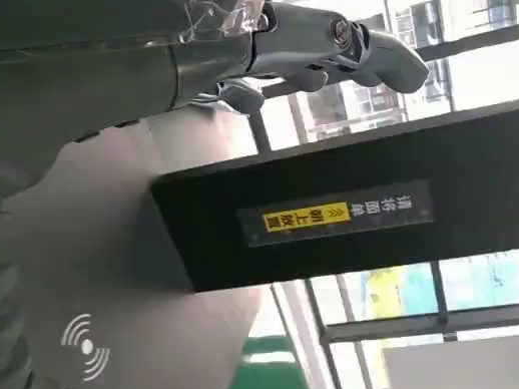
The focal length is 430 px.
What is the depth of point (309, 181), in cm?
45.6
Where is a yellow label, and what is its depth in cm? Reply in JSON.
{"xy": [321, 215], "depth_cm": 46.8}
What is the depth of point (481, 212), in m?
0.435
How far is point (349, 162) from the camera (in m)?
0.440
